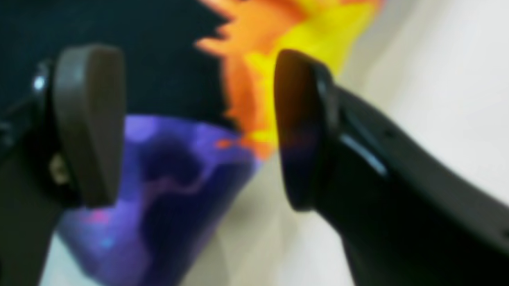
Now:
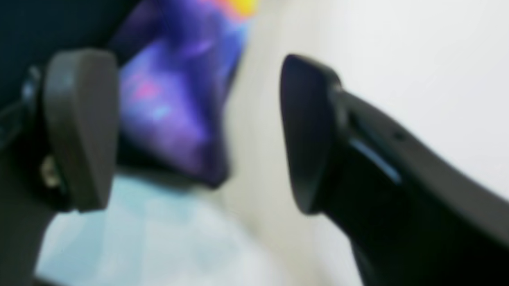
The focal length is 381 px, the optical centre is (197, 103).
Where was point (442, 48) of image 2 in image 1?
out of view
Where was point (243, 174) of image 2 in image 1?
out of view
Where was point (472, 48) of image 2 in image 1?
out of view
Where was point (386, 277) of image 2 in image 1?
on the gripper
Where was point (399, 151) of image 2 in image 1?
on the gripper
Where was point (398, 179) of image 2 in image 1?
on the gripper
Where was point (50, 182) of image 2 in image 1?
on the gripper
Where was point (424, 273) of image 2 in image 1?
on the gripper
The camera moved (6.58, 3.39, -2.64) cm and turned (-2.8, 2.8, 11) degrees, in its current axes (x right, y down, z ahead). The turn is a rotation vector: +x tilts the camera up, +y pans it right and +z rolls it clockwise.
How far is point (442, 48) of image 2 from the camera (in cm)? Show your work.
Match in image 1: out of view, so can't triangulate
Depth ≈ 16.7 cm
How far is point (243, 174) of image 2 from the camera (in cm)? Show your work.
Match in image 1: out of view, so can't triangulate
Depth ≈ 18.5 cm
